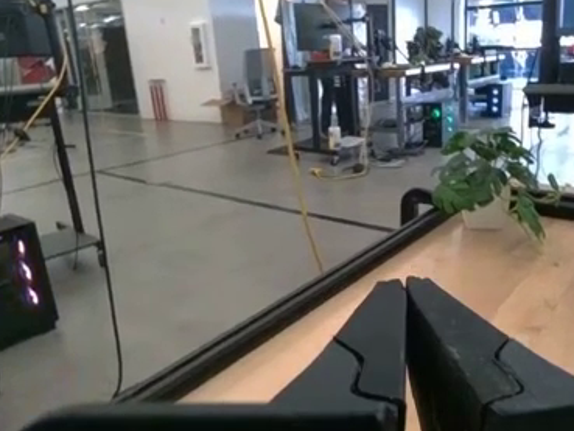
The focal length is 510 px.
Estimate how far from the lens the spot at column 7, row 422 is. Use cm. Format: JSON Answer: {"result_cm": 172.1}
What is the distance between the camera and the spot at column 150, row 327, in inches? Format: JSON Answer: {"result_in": 84.9}
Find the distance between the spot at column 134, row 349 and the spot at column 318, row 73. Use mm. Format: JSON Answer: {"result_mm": 2861}
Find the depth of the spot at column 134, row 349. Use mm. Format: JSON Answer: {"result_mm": 2018}
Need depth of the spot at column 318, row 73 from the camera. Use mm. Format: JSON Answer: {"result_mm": 4171}
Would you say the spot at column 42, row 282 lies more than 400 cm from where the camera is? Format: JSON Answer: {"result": false}
